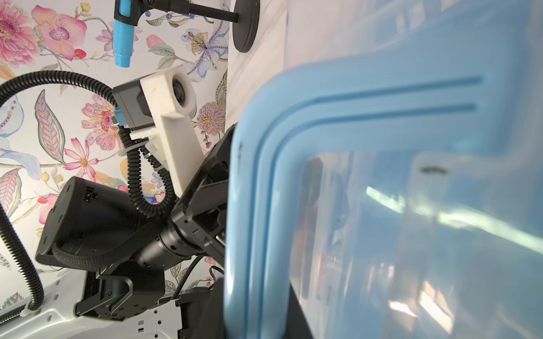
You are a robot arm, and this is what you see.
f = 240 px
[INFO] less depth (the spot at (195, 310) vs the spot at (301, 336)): the spot at (301, 336)
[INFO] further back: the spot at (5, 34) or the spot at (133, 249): the spot at (5, 34)
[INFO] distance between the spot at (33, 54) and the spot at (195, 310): 24 inches
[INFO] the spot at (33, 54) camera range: 18 inches
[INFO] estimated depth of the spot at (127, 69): 21 inches
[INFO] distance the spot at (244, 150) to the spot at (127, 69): 25 inches
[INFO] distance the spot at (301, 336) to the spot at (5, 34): 29 inches
